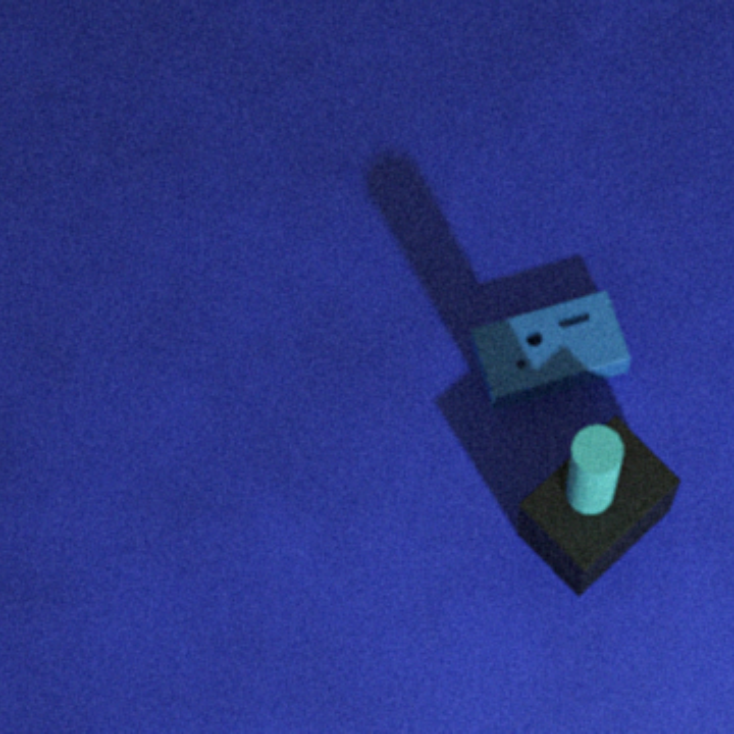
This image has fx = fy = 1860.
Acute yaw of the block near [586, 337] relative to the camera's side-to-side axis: 16 deg
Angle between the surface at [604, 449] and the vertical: 90 deg
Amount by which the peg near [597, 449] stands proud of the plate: 3 inches
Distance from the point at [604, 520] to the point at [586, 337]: 4 inches
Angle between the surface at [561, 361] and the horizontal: 0 deg
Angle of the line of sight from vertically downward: 19 deg
